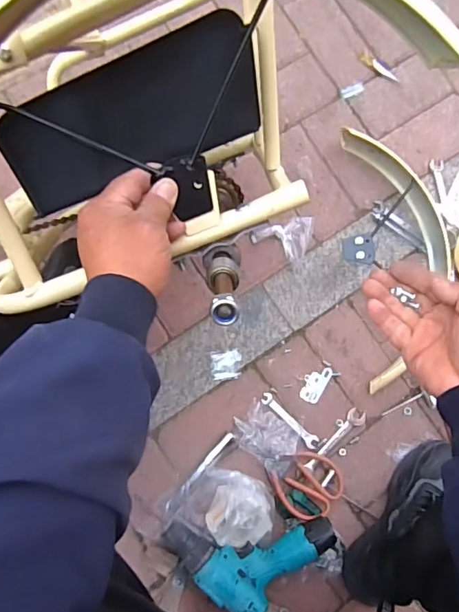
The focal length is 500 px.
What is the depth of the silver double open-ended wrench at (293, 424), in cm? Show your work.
Edge pixels: (262, 394), (317, 447)
True span across the view ≈ 12.6 cm
Span in the image = sqrt((317 - 262)^2 + (447 - 394)^2) = 76 px
Distance = focal length * true span / span in the image = 500 * 12.6 / 76 = 82.9 cm
